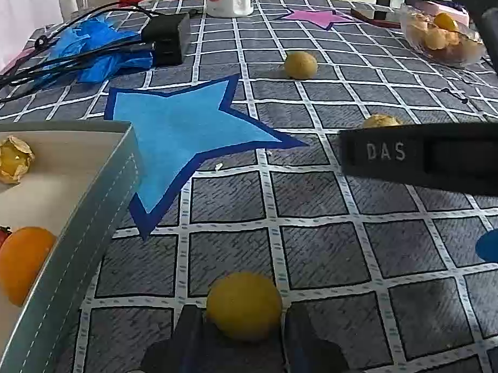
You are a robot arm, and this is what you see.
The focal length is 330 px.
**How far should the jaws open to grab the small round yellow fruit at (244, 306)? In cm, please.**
~2.7 cm

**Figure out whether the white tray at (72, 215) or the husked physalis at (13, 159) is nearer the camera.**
The white tray

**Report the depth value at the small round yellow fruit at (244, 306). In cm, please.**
~11.0 cm

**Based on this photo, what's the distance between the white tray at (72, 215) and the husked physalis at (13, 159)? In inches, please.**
~3.8 in

